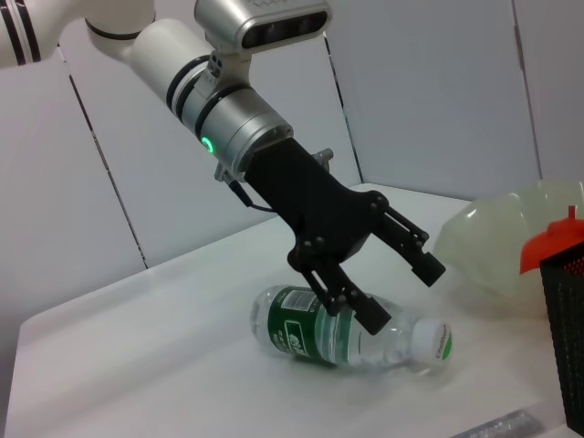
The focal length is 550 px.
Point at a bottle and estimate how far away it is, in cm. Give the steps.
Location: (290, 323)
Opposite edges: (250, 317), (451, 343)
Span in pixels = sqrt((451 - 250)^2 + (343 - 317)^2) = 203 px
Real span ≈ 17.5 cm
Depth = focal length * real span / span in pixels = 550 * 17.5 / 203 = 47.4 cm
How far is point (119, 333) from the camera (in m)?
0.656
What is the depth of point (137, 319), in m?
0.678
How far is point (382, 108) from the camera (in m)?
0.853
